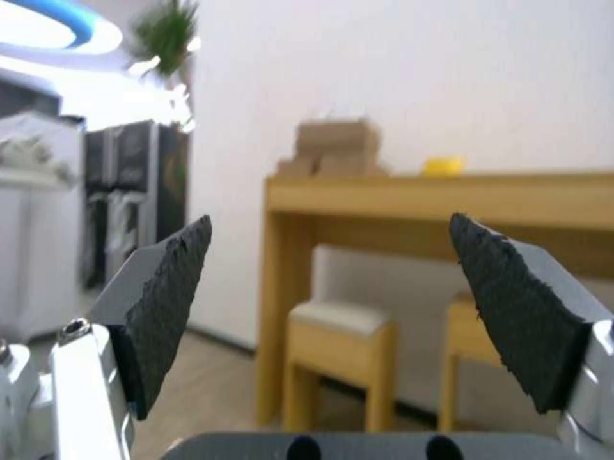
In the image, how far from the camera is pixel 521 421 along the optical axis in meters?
1.23

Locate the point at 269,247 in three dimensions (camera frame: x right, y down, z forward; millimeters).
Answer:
(-149, 44, 1273)

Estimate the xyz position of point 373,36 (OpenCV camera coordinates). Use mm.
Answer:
(338, -746, 1574)

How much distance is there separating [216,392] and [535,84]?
1.75m

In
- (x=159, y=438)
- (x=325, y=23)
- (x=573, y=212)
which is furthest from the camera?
(x=325, y=23)

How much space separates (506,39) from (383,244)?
32.11 inches

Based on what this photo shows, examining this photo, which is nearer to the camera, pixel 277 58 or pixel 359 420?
pixel 359 420

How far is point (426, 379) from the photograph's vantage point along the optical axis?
143.8cm

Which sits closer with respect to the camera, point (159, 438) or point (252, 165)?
point (159, 438)

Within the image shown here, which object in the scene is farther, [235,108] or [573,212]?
[235,108]

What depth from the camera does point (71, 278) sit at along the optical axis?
2021 mm

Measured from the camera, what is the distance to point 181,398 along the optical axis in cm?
149.8

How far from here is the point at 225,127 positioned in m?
2.08

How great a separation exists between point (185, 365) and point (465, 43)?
1.89 m

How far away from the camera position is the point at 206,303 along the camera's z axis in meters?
2.18

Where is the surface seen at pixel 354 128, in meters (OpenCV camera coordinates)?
(0.175, -0.286, 1.135)

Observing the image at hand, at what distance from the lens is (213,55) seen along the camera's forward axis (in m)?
2.14

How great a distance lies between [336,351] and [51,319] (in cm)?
189.1

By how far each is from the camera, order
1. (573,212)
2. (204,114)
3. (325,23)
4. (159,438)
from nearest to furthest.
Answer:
(573,212) → (159,438) → (325,23) → (204,114)

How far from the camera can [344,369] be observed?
107.0 centimetres

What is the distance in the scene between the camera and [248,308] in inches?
78.55

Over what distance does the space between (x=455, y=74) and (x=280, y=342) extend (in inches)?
46.74

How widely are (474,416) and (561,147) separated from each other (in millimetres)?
889
